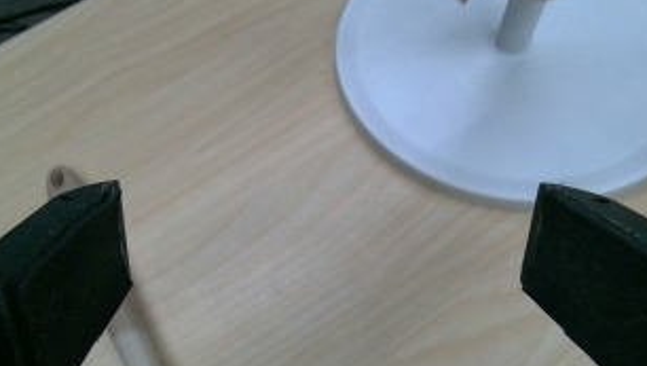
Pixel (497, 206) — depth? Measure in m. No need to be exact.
About 0.25 m

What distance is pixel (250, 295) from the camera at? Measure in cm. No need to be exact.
About 24 cm

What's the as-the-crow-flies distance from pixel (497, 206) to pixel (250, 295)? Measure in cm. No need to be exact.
About 14 cm

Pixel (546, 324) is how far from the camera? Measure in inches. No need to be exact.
About 9 in

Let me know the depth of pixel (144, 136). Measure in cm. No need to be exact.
About 28 cm

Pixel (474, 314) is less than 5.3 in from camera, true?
No

